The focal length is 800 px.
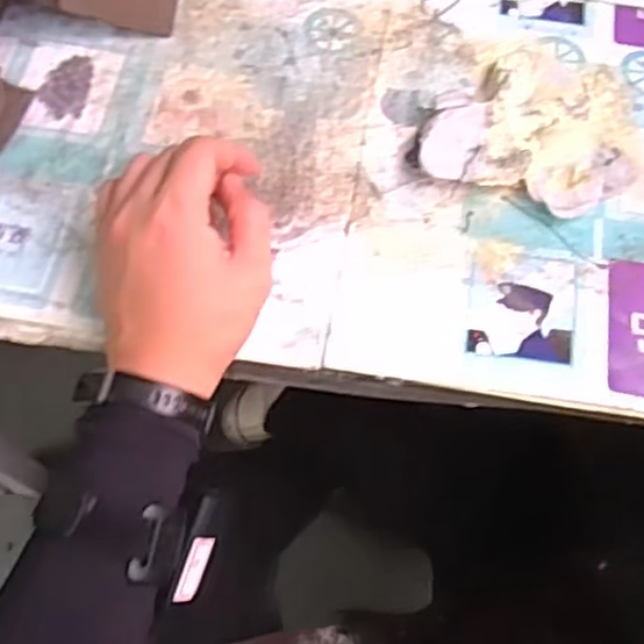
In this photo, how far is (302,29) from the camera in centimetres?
53.9

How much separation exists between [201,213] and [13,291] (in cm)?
13.1

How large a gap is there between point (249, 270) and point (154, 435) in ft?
0.306

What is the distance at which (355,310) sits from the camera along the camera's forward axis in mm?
448

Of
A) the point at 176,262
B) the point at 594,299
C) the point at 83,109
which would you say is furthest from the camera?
the point at 83,109

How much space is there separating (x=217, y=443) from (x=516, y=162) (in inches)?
26.22

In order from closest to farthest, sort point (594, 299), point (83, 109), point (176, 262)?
point (176, 262) → point (594, 299) → point (83, 109)

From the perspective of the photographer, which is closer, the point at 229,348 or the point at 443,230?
the point at 229,348

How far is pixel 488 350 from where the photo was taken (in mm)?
436

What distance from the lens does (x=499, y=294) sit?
452mm

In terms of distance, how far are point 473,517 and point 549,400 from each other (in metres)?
0.350

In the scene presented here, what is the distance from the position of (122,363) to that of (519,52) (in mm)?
320

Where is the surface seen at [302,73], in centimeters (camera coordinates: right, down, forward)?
(-1.1, -16.2, 52.3)

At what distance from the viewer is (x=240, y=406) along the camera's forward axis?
1027mm

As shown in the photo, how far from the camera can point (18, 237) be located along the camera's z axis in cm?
46.9

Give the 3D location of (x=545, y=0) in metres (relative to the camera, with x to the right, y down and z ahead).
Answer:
(0.157, -0.224, 0.547)

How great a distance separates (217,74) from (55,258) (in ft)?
0.527

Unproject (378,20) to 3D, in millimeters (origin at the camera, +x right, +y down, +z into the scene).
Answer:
(40, -206, 543)

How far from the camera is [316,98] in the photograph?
0.513 meters

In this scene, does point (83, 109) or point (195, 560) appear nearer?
point (195, 560)

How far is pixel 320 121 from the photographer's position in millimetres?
505

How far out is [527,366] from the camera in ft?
1.416

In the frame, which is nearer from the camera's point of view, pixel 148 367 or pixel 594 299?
pixel 148 367
